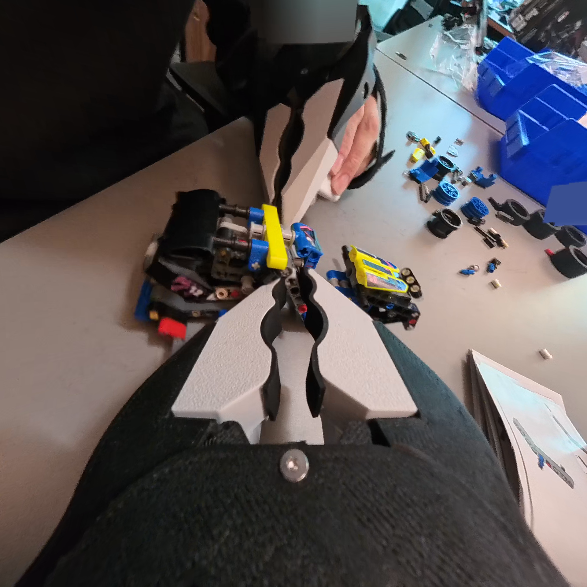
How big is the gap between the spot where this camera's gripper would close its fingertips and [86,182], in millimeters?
156

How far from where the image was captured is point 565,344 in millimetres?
273

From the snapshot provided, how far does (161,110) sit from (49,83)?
0.098 metres

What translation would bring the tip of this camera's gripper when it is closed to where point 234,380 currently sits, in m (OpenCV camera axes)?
(-0.017, 0.039, -0.082)

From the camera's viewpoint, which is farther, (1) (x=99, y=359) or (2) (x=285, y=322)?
(2) (x=285, y=322)

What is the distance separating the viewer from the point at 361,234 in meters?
0.249

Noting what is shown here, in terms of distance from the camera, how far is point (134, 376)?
0.133 m

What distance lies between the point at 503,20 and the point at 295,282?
3120mm

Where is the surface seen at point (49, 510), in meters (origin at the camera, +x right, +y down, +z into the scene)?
(-0.101, 0.090, 0.102)

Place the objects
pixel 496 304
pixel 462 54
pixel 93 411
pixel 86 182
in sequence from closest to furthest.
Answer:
pixel 93 411, pixel 86 182, pixel 496 304, pixel 462 54

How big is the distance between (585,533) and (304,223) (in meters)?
0.281

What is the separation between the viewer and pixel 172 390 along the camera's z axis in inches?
2.68

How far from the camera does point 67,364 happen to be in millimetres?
126

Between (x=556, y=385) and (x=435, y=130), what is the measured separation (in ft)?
1.452

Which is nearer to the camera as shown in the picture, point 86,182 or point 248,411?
point 248,411

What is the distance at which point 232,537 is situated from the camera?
0.041 metres

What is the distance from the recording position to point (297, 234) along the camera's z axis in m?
0.147

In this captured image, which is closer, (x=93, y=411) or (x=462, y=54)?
(x=93, y=411)

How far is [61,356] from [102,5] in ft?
0.616

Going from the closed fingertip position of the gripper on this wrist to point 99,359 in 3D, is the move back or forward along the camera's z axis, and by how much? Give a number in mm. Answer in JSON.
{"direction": "back", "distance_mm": 21}

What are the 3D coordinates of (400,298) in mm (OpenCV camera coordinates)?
(70, 3, 161)

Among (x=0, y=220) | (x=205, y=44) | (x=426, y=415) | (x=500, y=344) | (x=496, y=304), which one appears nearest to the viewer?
(x=426, y=415)

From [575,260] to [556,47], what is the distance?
1.490 meters

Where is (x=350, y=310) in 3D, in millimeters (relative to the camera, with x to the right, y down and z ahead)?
(23, 7, 99)

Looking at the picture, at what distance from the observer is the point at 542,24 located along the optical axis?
1.043 meters

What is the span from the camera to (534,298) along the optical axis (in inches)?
11.68

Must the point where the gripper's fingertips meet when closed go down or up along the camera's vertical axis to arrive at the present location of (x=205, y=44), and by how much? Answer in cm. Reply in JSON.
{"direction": "up", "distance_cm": 70.4}
